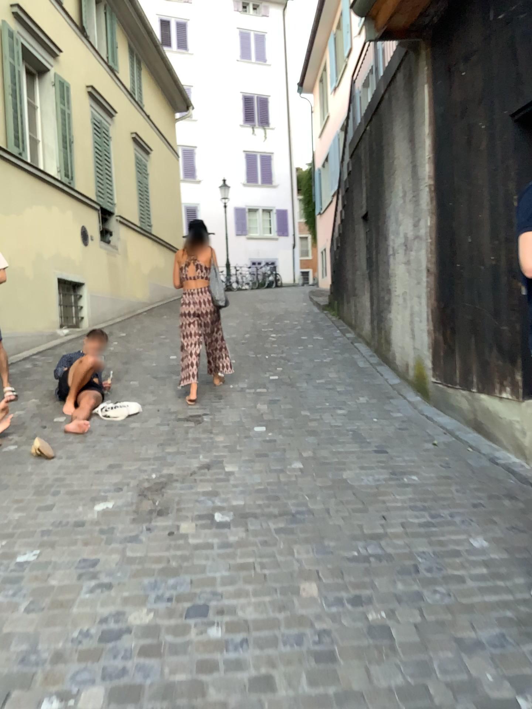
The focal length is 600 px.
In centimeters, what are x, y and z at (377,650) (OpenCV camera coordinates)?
(37, 102, 199)

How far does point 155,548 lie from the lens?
8.94ft

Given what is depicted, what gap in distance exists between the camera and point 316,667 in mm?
1926

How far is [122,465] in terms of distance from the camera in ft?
12.4

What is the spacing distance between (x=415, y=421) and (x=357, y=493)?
154 centimetres

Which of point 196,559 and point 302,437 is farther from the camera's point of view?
point 302,437

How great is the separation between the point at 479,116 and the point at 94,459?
340 cm

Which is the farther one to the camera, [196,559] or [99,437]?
[99,437]

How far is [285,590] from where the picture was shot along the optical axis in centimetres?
238

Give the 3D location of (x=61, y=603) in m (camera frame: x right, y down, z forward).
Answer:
(-0.78, 0.98, 2.27)

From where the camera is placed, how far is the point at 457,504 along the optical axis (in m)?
3.18

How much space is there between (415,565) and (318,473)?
1.14m

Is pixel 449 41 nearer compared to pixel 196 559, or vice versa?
pixel 196 559

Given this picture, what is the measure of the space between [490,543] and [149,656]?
1626mm

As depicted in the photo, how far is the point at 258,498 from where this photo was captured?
3273 mm

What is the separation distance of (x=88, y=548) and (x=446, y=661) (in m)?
1.60

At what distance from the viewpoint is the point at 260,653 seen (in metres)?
2.00

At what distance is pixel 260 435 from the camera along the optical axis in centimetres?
440

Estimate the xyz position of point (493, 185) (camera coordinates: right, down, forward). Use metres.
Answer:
(1.46, -1.03, 3.80)

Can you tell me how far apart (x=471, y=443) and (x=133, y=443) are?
2.38 m

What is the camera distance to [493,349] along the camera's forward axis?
400 centimetres
